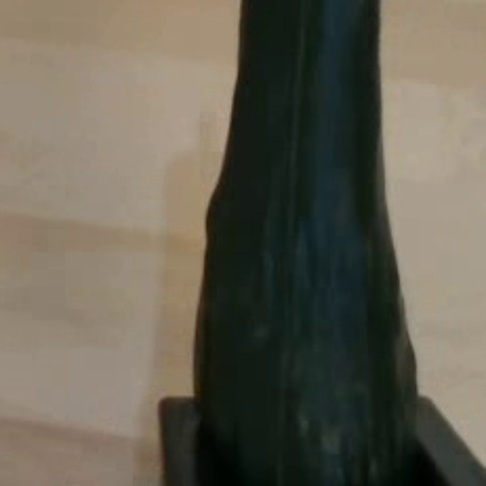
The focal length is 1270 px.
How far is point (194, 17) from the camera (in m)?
0.32
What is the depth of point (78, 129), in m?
0.31
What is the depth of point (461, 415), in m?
0.28
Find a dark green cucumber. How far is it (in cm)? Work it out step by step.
Pixel: (306, 362)
Opposite edges: (207, 237), (387, 223)
Apparent size = sqrt((387 - 207)^2 + (237 - 223)^2) = 181 px
Real size: about 2.5 cm
Depth = focal length * real size / apparent size = 1270 * 2.5 / 181 = 17.5 cm
